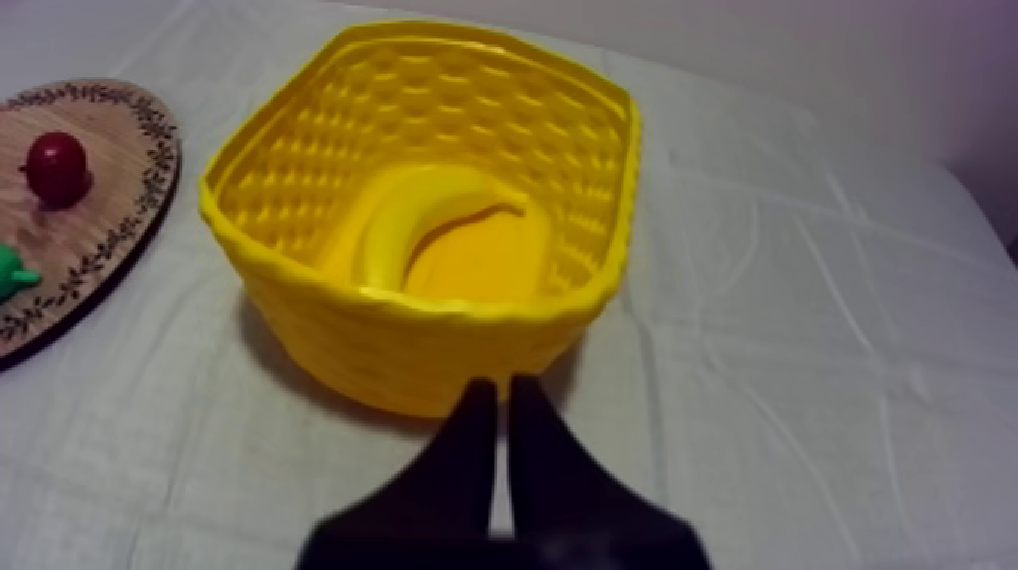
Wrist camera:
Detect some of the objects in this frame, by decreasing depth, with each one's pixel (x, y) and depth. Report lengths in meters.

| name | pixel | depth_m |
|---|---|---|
| white tablecloth | [806, 355] | 0.372 |
| round wooden board | [129, 137] | 0.361 |
| yellow banana | [424, 202] | 0.357 |
| yellow plastic basket | [376, 96] | 0.356 |
| red toy fruit | [55, 169] | 0.293 |

